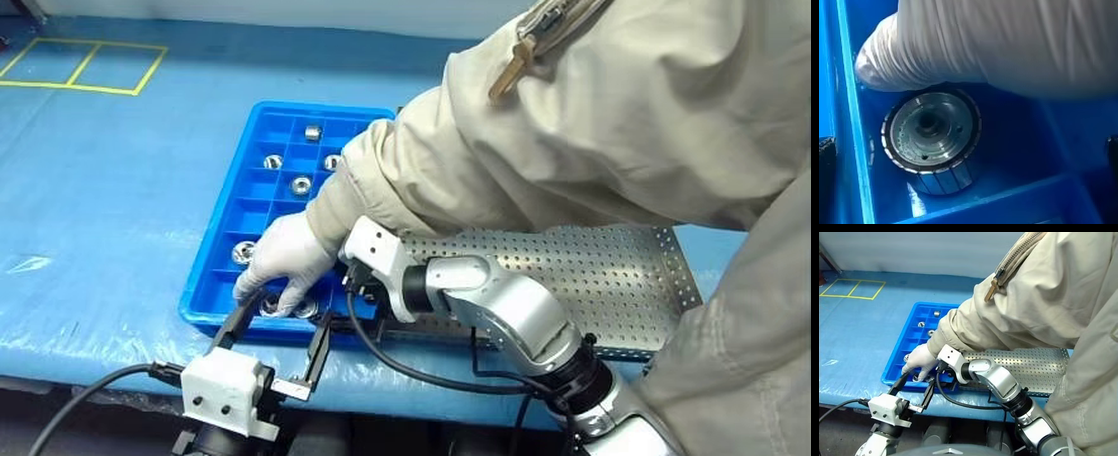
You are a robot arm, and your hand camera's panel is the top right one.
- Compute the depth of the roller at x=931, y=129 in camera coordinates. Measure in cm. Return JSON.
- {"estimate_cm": 13.7}
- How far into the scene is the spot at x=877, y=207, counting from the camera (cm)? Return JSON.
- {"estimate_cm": 10.9}
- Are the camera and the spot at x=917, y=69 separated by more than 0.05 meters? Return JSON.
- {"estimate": true}
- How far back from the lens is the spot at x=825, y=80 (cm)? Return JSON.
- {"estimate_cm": 11.9}
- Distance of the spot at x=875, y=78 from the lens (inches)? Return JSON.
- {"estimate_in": 4.8}
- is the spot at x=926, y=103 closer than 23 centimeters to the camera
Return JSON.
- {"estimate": true}
